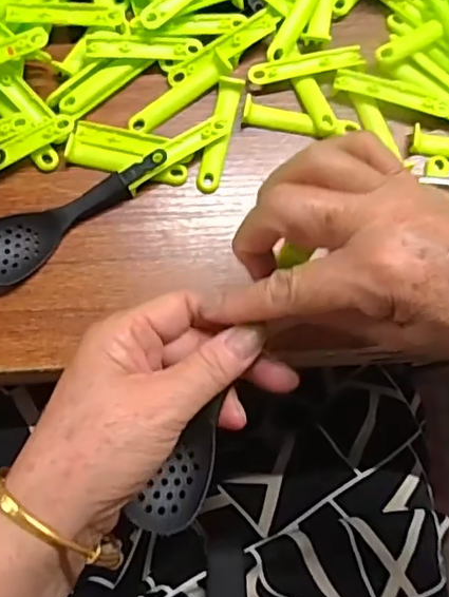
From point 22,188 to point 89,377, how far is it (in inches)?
6.21

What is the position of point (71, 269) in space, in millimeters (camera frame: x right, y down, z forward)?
(-92, -18, 364)

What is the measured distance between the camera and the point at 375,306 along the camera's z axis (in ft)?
0.856

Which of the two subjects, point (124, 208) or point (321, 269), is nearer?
point (321, 269)

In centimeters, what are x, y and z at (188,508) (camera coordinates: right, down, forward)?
(-1.7, 9.8, 29.2)

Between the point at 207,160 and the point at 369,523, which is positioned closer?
the point at 207,160

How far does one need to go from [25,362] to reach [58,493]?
115 mm

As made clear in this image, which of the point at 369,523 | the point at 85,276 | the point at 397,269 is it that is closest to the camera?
the point at 397,269

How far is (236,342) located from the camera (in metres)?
0.296

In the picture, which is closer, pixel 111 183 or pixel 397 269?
pixel 397 269

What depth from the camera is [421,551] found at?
48.0cm

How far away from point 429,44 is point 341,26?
2.29 inches

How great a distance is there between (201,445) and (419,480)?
0.285 m

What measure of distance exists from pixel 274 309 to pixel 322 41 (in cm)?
21.8

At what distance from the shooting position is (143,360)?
28.9 cm

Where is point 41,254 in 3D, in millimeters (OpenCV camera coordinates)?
(-110, -27, 363)

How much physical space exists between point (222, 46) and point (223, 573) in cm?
33.3

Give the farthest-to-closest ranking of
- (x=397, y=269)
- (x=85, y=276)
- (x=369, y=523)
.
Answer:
1. (x=369, y=523)
2. (x=85, y=276)
3. (x=397, y=269)

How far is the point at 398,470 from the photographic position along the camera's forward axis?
51.1 centimetres

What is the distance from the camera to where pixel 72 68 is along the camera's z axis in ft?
1.277

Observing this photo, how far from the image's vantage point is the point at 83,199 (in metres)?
0.366

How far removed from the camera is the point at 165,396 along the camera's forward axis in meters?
0.268

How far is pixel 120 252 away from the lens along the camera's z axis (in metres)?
0.365
